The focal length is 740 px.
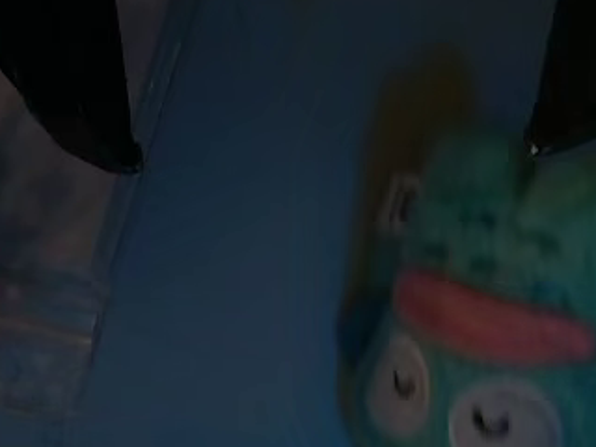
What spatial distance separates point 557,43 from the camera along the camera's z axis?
98 millimetres

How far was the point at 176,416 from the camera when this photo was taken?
16.6 cm

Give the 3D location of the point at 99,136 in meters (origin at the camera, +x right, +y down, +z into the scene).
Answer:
(-0.024, -0.011, 0.090)

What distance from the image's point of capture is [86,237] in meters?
0.16

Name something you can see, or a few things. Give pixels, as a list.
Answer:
- small clear bag (12, 233)

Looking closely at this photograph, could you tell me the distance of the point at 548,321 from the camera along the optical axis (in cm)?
14.4

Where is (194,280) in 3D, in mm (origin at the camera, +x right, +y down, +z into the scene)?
(-24, 13, 173)

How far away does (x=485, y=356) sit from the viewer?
14.8 cm

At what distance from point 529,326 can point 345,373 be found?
2.18 inches

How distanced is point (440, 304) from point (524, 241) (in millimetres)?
21

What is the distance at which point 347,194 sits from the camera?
19.3 cm

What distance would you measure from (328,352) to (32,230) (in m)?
0.08

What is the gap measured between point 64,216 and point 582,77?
0.11m

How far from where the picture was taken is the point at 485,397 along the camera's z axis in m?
0.15

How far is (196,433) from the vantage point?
16.8 centimetres

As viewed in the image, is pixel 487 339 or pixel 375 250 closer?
pixel 487 339
